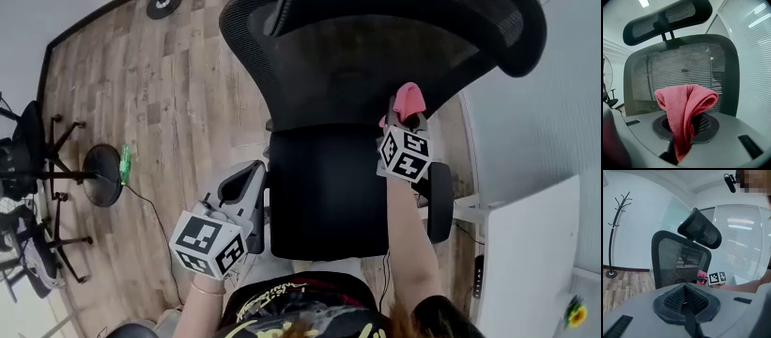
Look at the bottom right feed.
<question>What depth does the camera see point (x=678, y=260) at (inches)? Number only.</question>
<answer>13.0</answer>
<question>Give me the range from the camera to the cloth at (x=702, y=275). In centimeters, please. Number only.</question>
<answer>36.1</answer>
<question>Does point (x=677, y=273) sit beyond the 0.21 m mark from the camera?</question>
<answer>yes</answer>
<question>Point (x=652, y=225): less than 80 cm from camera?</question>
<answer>no</answer>
